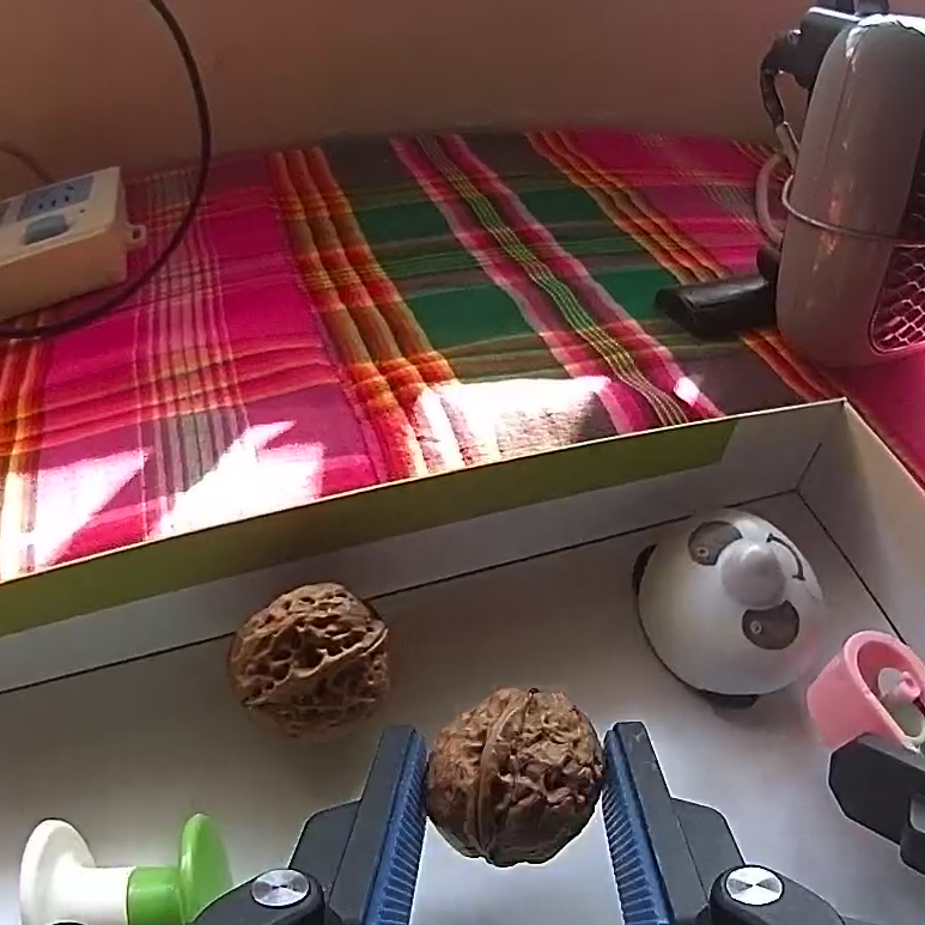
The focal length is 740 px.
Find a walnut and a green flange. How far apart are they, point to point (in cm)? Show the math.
Walnut: at (513, 784), depth ≈ 10.4 cm
Green flange: at (162, 898), depth ≈ 9.5 cm
Gap across the image ≈ 5.7 cm
Depth gap = 10.4 - 9.5 = 0.9 cm
Total distance = √(gap across the image² + depth gap²) = √(5.7² + 0.9²) = 5.8 cm
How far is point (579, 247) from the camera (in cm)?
28.5
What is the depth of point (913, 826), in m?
0.105
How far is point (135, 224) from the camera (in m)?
0.274
